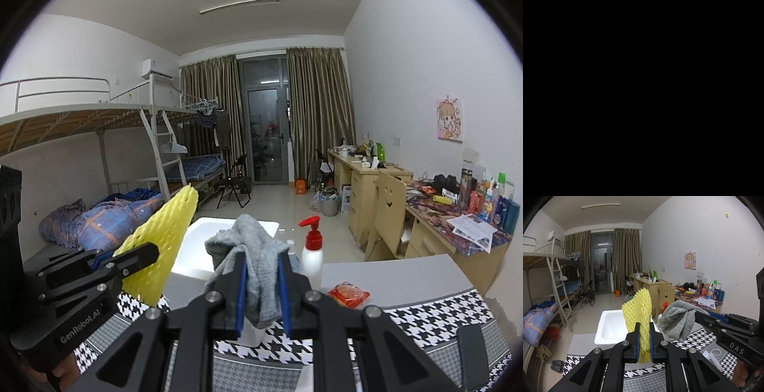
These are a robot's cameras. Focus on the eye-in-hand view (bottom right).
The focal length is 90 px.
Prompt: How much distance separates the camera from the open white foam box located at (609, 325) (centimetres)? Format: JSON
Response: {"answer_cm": 32.1}

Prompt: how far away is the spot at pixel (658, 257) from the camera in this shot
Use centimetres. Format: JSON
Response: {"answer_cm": 240.1}

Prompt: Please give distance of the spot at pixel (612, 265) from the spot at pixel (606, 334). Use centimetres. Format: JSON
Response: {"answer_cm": 353.3}

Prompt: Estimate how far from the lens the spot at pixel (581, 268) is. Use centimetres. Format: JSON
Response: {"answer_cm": 258.7}

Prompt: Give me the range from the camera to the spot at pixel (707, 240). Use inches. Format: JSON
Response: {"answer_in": 36.8}

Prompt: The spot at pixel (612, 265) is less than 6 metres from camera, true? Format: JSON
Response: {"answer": true}

